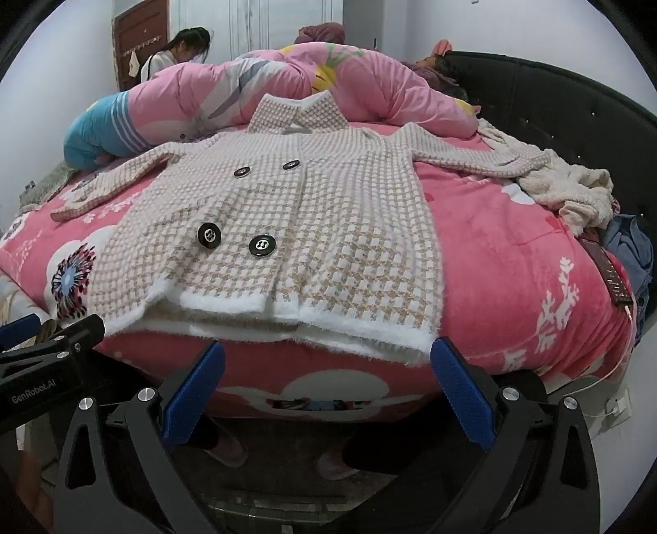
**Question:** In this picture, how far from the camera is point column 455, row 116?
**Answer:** 58.6 centimetres.

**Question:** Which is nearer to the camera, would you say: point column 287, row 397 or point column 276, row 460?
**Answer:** Point column 287, row 397.

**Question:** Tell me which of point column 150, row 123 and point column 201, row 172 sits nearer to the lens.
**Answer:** Point column 201, row 172.

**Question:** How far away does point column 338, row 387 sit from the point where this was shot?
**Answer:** 22.5 centimetres.

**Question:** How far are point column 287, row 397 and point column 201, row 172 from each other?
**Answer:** 31.0 centimetres.

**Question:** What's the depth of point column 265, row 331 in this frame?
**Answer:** 14.1 centimetres.

